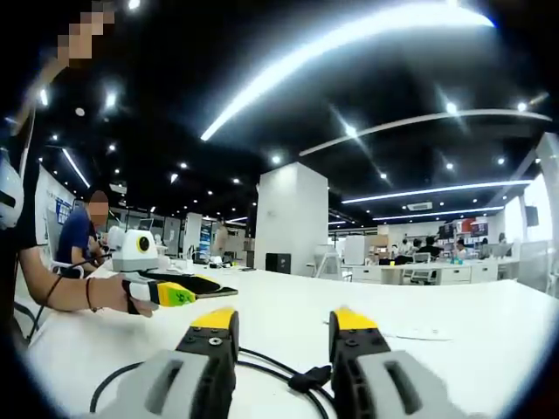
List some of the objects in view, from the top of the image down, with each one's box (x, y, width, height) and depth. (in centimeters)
- cardboard box: [367, 235, 22, 12]; 259.7 cm
- office chair: [413, 252, 18, 11]; 234.2 cm
- black box: [266, 253, 25, 21]; 281.0 cm
- white cabinet: [352, 265, 30, 19]; 213.6 cm

